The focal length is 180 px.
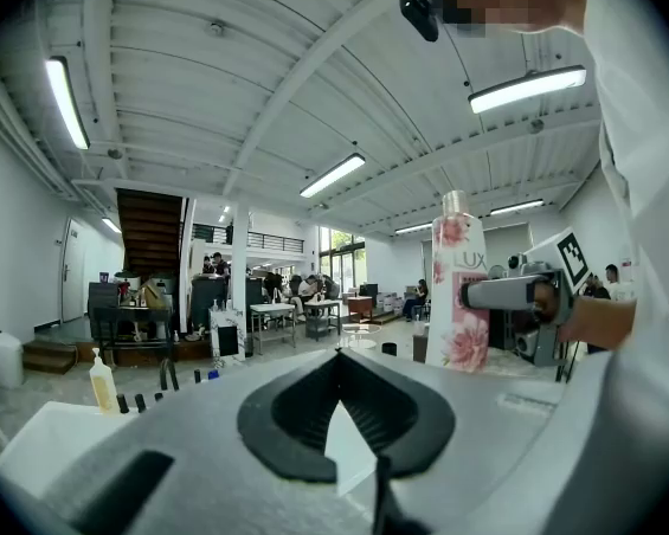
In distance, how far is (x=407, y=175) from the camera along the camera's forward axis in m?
2.296

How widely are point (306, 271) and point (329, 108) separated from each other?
16.093 ft

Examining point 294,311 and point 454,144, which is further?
point 294,311

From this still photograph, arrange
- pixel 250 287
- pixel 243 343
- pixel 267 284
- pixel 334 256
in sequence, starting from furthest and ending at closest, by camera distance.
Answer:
pixel 334 256 > pixel 267 284 > pixel 250 287 > pixel 243 343

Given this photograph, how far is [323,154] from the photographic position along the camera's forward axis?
7.086 ft

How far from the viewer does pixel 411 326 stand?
4311 millimetres

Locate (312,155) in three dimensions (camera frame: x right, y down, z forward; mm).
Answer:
(-298, -1520, 2164)

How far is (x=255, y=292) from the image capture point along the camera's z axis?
3.254m

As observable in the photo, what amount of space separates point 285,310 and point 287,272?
3.195m

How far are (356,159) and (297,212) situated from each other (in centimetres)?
218.9

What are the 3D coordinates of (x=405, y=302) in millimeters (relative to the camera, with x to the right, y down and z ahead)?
(2241, 1107, 5388)

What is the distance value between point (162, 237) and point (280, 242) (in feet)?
11.704

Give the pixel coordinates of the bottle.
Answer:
(456,282)

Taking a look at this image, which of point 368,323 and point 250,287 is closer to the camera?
point 250,287

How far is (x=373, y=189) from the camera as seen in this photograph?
2742 mm

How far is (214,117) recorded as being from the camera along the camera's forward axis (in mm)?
1313

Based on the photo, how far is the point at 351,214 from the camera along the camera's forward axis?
4.358 m

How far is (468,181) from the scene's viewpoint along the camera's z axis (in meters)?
2.639
